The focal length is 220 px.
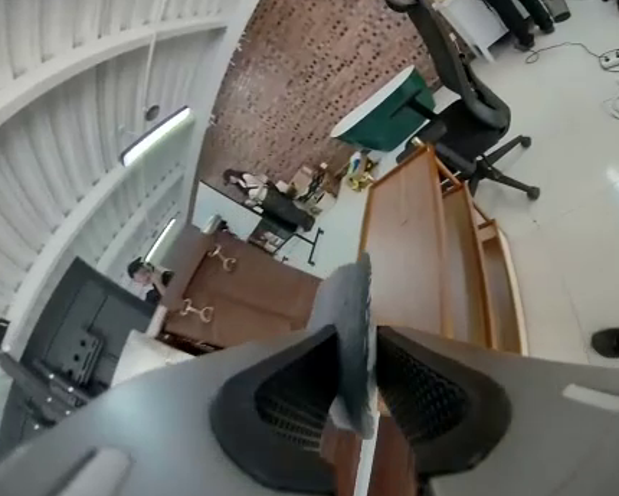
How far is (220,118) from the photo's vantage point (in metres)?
3.11

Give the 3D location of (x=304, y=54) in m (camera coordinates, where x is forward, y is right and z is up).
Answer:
(2.101, -0.185, 2.323)

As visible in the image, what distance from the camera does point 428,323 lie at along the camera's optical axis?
334mm

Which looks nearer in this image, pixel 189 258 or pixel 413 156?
pixel 189 258

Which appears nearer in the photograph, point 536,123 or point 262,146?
point 536,123

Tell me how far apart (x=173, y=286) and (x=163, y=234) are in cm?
527.4

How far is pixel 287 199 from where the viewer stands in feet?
10.88

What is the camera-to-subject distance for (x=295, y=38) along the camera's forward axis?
6.468 ft

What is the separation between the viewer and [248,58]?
228.9 cm

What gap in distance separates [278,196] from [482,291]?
3093 mm

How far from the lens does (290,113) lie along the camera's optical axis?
277.4 cm

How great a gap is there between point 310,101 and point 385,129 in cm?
117.6

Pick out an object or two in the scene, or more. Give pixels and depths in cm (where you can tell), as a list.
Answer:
- slipper [353, 326]
- wooden table [405, 234]: 50.5 cm

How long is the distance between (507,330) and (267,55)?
3.46 metres

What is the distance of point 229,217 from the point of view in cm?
278.7

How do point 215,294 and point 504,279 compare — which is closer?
point 215,294

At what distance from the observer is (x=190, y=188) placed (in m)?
4.58

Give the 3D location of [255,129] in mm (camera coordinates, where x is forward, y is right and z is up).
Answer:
(3111, -891, 1785)
